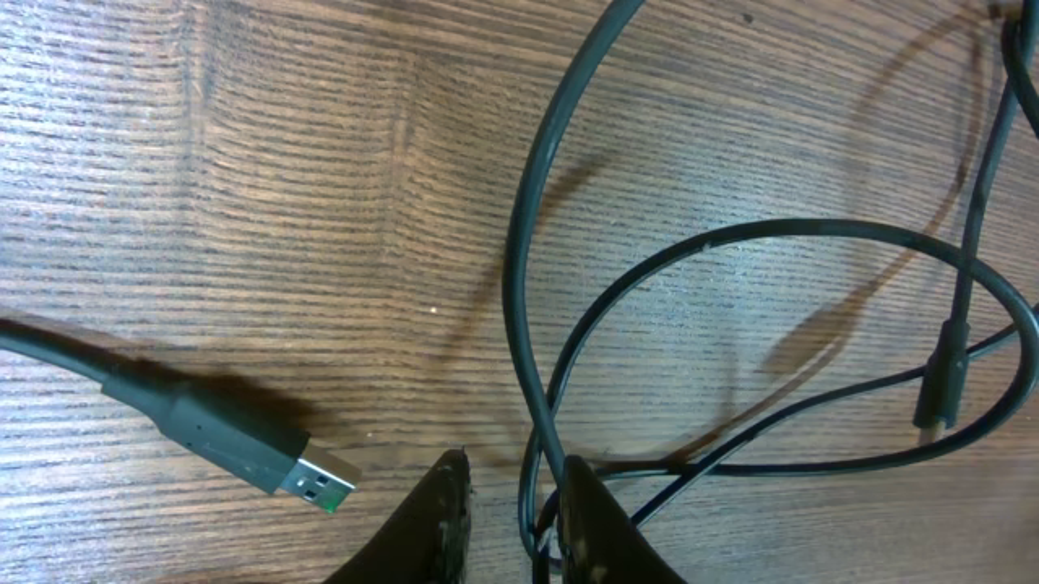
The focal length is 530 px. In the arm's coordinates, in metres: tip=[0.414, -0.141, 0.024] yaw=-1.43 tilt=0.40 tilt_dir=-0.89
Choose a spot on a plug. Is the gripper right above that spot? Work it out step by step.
Plug: pixel (262, 448)
Going straight down, the gripper lands at: (465, 397)
Error right in the image: about -0.044 m
Error up in the image: about 0.001 m
Image right, in the arm's axes = (cos(yaw), sin(yaw)) = (cos(-1.43), sin(-1.43)) = (0.140, -0.990)
Image up, in the arm's axes = (-sin(yaw), cos(yaw)) = (0.990, 0.140)
Move = error right * image right + error up * image up = -0.044 * (0.140, -0.990) + 0.001 * (0.990, 0.140) = (-0.005, 0.044) m
Goal = tip + move = (0.414, -0.141) + (-0.005, 0.044) = (0.409, -0.097) m
Distance to move = sqrt((-0.005)^2 + 0.044^2) = 0.044 m
Lined up (within 0.02 m)? 0.044 >= 0.02, so no
